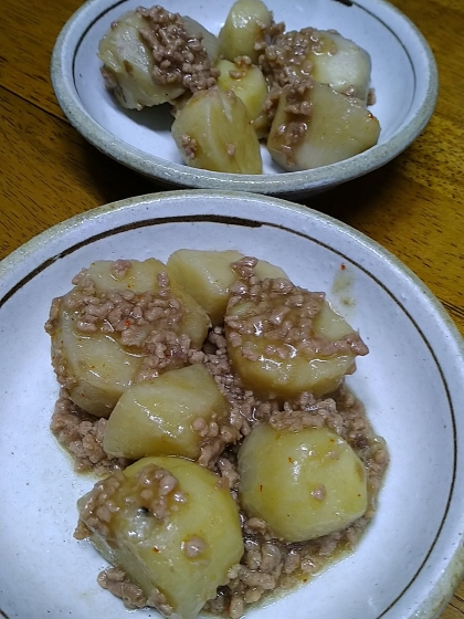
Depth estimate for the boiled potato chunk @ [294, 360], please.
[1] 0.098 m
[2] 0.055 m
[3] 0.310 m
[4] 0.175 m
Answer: 3
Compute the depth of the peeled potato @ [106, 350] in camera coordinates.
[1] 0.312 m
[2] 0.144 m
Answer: 1
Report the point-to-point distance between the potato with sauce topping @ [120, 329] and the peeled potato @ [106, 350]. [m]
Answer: 0.008 m
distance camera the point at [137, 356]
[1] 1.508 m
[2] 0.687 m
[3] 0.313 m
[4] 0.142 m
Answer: 3
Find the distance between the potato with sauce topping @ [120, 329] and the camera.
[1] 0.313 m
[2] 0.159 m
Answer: 1
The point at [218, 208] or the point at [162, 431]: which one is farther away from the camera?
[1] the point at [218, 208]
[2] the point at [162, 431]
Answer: 1
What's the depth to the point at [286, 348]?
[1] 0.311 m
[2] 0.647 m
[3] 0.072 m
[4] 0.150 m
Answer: 1
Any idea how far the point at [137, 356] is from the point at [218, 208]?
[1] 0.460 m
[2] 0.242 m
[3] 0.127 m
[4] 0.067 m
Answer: 4
